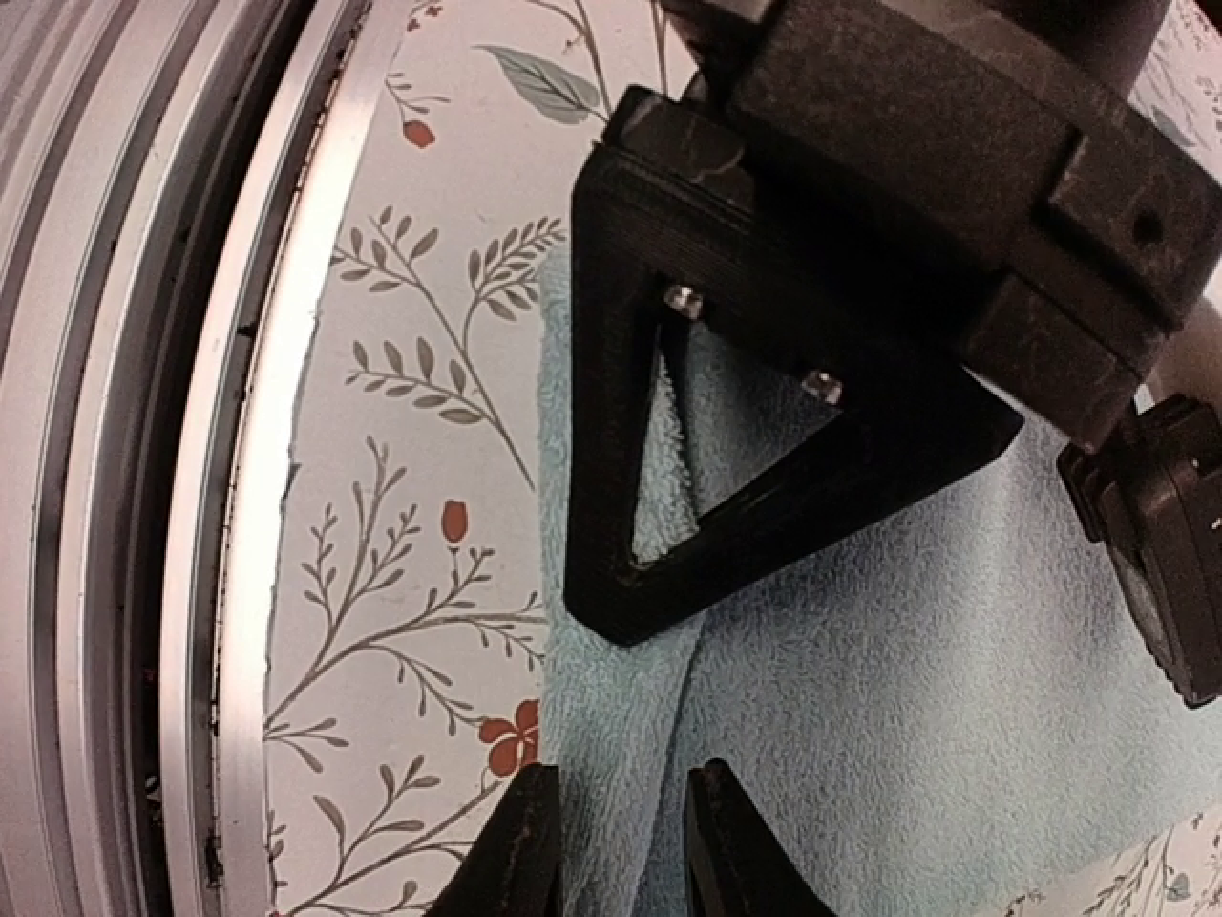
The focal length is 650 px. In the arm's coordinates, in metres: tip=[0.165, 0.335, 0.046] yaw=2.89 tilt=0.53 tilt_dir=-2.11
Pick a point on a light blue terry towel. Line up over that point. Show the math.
Light blue terry towel: pixel (940, 705)
Going straight down, the gripper lands at: (604, 744)
Gap right in the picture ≈ 0.079 m
Gap up in the picture ≈ -0.005 m, ignoring height (the point only appears above the landing spot because of the viewpoint)
Picture right, in the arm's axes = (cos(yaw), sin(yaw)) = (cos(2.89), sin(2.89)) = (-0.969, 0.249)
Picture up, in the arm's axes = (-sin(yaw), cos(yaw)) = (-0.249, -0.969)
Move = gap right × picture right + gap up × picture up = 0.079 × (-0.969, 0.249) + (-0.005) × (-0.249, -0.969) = (-0.075, 0.025) m
Goal = tip + move = (0.165, 0.335) + (-0.075, 0.025) = (0.090, 0.360) m
Distance to move = √((-0.075)² + 0.025²) = 0.079 m
Lined up before moving (within 0.02 m)? 0.079 ≥ 0.02, so no
